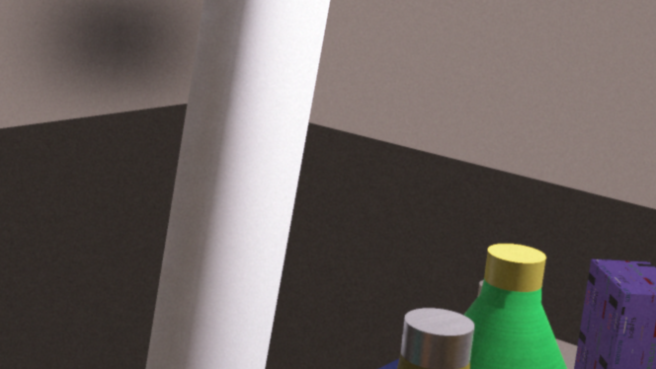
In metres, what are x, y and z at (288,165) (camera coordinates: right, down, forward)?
(-0.022, -0.011, 0.602)

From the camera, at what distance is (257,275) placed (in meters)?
0.61

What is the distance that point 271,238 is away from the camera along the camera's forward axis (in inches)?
23.87

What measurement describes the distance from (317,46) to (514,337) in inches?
7.43

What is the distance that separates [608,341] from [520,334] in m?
0.48

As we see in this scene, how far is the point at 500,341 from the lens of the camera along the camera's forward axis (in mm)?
563

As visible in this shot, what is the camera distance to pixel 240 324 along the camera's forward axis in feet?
1.99

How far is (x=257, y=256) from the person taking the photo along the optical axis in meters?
0.60

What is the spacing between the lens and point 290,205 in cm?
61.8

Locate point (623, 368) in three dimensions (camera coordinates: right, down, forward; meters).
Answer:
(0.268, 0.167, 0.996)

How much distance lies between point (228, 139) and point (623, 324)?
531 millimetres

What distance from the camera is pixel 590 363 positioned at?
1.05 m

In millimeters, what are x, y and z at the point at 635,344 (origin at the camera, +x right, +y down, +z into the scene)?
(277, 144, 991)

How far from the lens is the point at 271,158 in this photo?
592 millimetres

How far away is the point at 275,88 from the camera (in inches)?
22.98
